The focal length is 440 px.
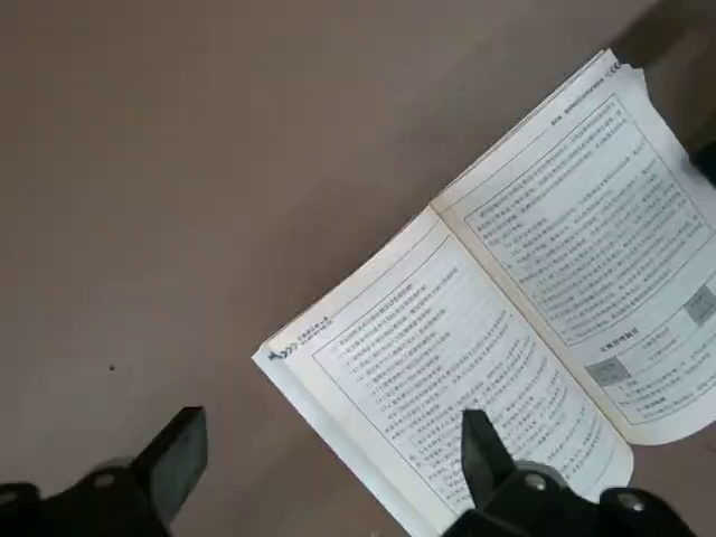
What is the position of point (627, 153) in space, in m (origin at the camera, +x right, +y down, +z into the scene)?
(0.185, -0.084, 0.298)

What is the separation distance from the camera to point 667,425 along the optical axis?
0.978ft

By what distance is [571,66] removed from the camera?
0.309m

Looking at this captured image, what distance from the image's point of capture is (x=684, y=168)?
0.312 metres

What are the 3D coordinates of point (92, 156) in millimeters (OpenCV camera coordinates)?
(-177, -78, 285)

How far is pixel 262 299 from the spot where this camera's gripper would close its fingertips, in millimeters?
160

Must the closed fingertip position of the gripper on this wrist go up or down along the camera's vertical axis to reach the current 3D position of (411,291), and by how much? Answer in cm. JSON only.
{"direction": "up", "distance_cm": 4.0}

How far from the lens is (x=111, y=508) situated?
84 mm

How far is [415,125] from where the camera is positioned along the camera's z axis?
0.302 metres

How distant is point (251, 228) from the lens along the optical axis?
0.297 meters

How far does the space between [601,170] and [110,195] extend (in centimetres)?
32.9

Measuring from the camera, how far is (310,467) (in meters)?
0.312

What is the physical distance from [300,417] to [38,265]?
0.670ft

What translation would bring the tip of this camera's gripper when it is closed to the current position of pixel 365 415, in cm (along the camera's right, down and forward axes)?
(1.2, 4.1, 12.6)

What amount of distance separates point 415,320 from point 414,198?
0.291 ft

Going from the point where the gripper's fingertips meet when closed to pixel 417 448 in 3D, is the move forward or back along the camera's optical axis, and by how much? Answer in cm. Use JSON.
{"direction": "forward", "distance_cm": 13.0}

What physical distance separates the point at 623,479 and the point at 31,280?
1.400ft

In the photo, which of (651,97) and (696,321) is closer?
(696,321)

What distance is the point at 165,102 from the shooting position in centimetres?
28.6

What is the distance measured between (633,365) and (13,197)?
0.428 meters

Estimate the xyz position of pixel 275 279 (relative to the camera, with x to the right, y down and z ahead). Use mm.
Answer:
(-58, 3, 301)

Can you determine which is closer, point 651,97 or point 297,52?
point 297,52

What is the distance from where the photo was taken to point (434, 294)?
0.902 ft

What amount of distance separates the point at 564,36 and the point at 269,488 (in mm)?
387

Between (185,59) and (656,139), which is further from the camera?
(656,139)
